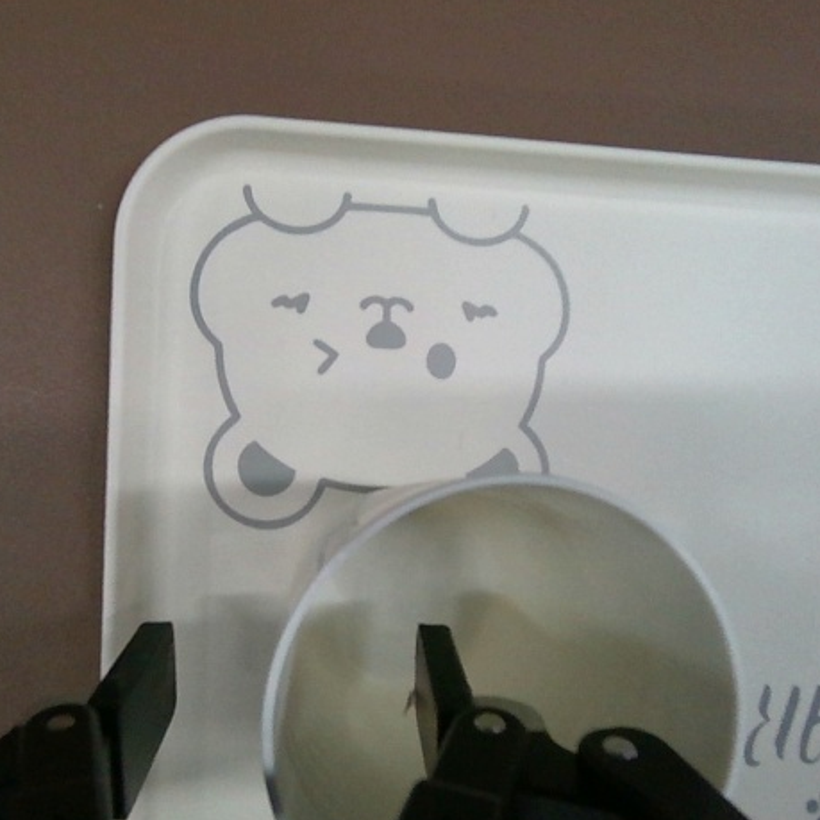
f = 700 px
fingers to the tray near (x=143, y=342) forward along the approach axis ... 1.9 cm
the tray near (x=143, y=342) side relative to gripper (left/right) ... Left
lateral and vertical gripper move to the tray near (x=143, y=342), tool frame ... Left 3.9 cm, then up 8.1 cm
